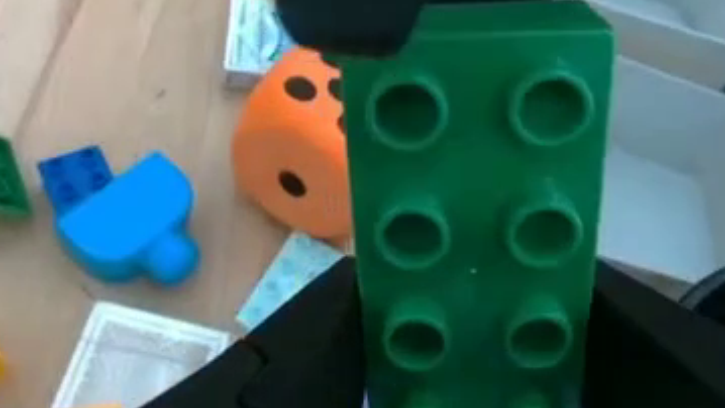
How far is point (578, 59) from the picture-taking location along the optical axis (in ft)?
0.234

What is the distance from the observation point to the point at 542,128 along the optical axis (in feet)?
0.244

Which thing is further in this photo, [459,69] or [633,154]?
[633,154]

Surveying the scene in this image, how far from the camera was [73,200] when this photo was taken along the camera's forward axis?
1.099 feet

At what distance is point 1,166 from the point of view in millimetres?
337

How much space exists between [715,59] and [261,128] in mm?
344

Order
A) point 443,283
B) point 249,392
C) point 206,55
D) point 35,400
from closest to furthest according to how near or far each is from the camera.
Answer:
1. point 249,392
2. point 443,283
3. point 35,400
4. point 206,55

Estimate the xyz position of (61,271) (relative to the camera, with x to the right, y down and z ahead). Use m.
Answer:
(-0.153, 0.034, 0.342)

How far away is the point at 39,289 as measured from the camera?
335mm

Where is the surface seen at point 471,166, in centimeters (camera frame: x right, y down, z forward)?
(1.3, -0.5, 7.8)

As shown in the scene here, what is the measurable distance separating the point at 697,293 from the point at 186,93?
1.006 feet

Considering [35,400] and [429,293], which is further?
[35,400]

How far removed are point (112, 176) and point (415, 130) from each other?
0.304m

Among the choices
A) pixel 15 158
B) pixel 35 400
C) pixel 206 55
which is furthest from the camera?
pixel 206 55

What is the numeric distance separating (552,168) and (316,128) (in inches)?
9.86

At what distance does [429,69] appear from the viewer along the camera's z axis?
7.3cm

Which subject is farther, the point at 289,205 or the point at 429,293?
the point at 289,205

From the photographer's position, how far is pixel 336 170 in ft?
1.059

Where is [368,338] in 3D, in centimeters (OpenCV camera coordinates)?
(0.1, 1.8, 9.0)

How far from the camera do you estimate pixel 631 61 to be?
16.42 inches

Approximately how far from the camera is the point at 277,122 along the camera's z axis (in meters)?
0.324

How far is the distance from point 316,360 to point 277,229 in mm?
318

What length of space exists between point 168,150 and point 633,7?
41.6 centimetres
